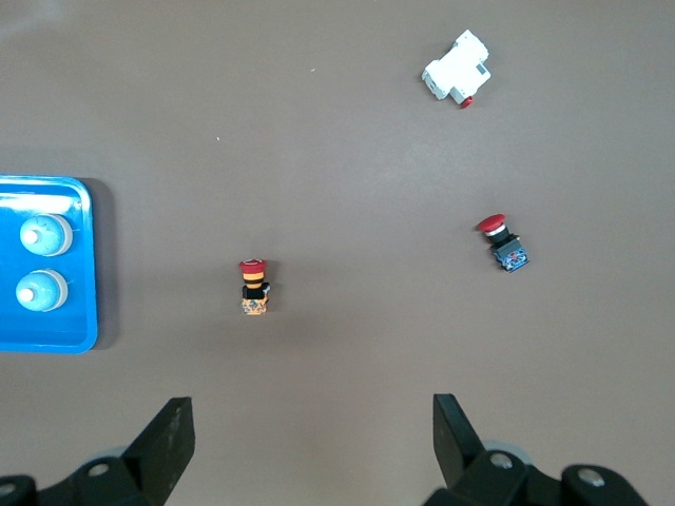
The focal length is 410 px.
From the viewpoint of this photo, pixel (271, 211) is 600 mm away.
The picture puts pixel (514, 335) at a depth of 610 mm.
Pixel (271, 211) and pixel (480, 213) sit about 304 mm from each other.
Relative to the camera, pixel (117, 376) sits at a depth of 643 mm.
